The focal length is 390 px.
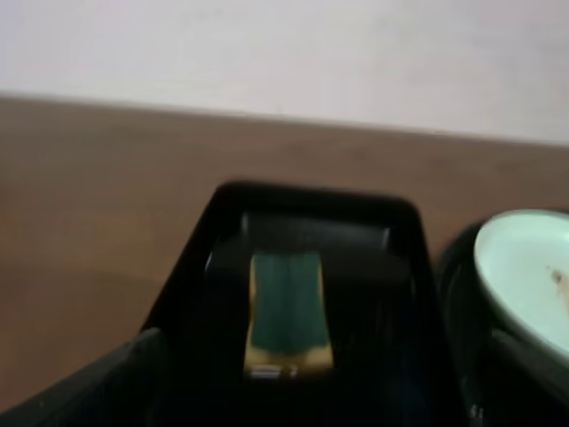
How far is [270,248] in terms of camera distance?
35.3 cm

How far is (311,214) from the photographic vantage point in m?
0.373

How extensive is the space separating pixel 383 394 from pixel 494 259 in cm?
17.3

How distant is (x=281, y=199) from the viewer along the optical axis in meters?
0.368

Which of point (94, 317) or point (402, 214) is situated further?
point (402, 214)

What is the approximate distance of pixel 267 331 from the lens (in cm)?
25.4

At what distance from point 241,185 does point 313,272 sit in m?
0.120

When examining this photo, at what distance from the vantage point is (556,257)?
0.331 metres

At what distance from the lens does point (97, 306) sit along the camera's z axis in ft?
0.980

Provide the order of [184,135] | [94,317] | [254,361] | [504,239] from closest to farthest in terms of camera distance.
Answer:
[254,361] → [94,317] → [504,239] → [184,135]

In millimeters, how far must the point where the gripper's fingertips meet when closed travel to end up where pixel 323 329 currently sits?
164

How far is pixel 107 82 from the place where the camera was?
602 mm

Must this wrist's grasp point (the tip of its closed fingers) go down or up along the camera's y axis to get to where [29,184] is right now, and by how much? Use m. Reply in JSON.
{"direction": "up", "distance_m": 0.064}

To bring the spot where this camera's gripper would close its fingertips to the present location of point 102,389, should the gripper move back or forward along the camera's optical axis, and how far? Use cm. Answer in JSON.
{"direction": "back", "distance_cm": 2.4}

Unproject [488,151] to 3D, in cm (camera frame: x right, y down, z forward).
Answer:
(30.2, -9.2, 53.9)

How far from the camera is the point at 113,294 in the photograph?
30.8 cm

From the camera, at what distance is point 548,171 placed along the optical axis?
1.633 ft

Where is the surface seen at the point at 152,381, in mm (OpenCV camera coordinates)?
(-29, 38, 90)

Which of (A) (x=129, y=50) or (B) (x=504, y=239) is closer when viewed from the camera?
(B) (x=504, y=239)

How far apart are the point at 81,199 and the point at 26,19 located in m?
0.332

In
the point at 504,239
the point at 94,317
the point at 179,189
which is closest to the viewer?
the point at 94,317

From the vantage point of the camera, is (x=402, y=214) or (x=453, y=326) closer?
(x=453, y=326)

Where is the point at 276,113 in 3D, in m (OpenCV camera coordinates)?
(-0.010, -0.154, 0.596)

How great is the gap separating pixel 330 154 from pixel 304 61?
0.146 m

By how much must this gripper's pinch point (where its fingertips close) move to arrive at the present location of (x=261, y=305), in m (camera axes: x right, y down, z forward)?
(-0.024, 0.030, 0.174)

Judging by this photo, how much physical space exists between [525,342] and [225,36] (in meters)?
0.506

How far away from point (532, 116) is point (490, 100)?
3.07 inches
